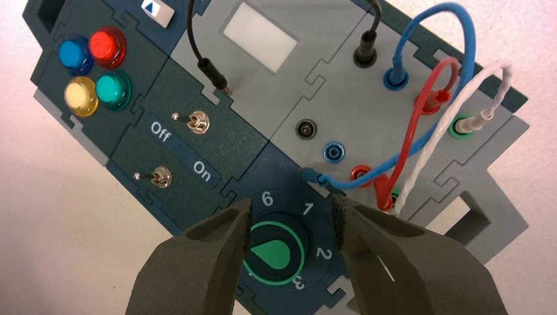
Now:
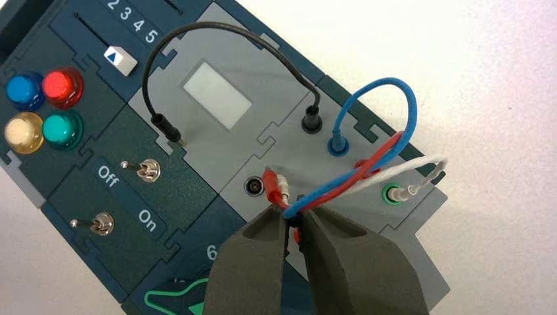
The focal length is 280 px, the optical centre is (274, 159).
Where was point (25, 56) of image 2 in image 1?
[69, 20]
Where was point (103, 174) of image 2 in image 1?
[156, 130]
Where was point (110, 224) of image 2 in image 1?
[168, 176]
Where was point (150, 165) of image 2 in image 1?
[199, 116]
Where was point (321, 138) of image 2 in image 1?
[376, 72]
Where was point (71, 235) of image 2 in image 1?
[135, 189]
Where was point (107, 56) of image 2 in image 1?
[144, 8]
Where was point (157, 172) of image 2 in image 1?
[207, 124]
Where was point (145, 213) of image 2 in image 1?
[199, 164]
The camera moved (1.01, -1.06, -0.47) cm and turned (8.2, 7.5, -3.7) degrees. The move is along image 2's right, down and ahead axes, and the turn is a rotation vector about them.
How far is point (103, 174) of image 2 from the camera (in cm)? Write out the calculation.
Match in image 1: (156, 130)
Lens distortion: small
Without the rotation = (156, 130) rotated by (-8.2, -7.5, 3.7) degrees = (112, 160)
Parallax in y = 160 − 174 = -14 px
Pixels from centre = 160 − 159 = 1 px
Depth = (focal length × move down − pixels from centre × move ahead) ÷ parallax = (280 × (-1.06) − 1 × (-0.47)) ÷ (-14) = (-296.8 − (-0.47)) ÷ (-14) = -296.33 ÷ (-14) = 21.2 cm
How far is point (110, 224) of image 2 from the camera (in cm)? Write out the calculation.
Match in image 1: (168, 176)
Lens distortion: small
Without the rotation = (168, 176) rotated by (-8.2, -7.5, 3.7) degrees = (119, 210)
Parallax in y = 210 − 224 = -14 px
Pixels from centre = 210 − 159 = 51 px
Depth = (focal length × move down − pixels from centre × move ahead) ÷ parallax = (280 × (-1.06) − 51 × (-0.47)) ÷ (-14) = (-296.8 − (-23.97)) ÷ (-14) = -272.83 ÷ (-14) = 19.5 cm
